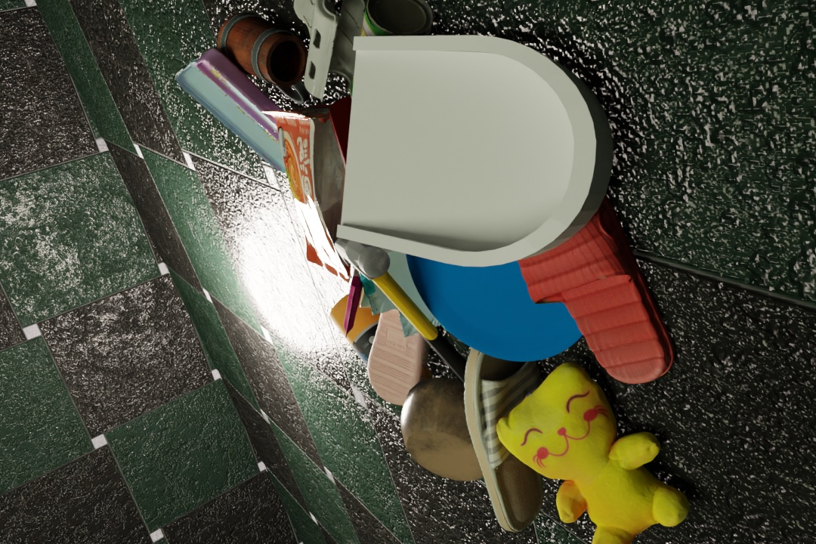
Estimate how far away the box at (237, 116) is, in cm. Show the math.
Edges: (176, 74), (284, 169)
True size across the line of sight ≈ 21.0 cm
Apparent size = √((284 - 176)² + (169 - 74)²) = 144 px
Focal length ≈ 690 px
Distance = focal length × true size / apparent size = 690 × 21.0 / 144 = 100.6 cm
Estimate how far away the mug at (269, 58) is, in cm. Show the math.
Edges: (217, 43), (309, 94)
True size across the line of sight ≈ 14.3 cm
Apparent size = √((309 - 217)² + (94 - 43)²) = 105 px
Distance = focal length × true size / apparent size = 690 × 14.3 / 105 = 94.0 cm
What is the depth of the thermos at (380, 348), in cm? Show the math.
Edges: (341, 298), (403, 403)
True size across the line of sight ≈ 19.5 cm
Apparent size = √((403 - 341)² + (403 - 298)²) = 122 px
Distance = focal length × true size / apparent size = 690 × 19.5 / 122 = 110.3 cm
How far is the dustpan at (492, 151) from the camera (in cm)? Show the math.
Edges: (348, 151), (612, 151)
True size across the line of sight ≈ 22.8 cm
Apparent size = 612 - 348 = 264 px
Distance = focal length × true size / apparent size = 690 × 22.8 / 264 = 59.6 cm
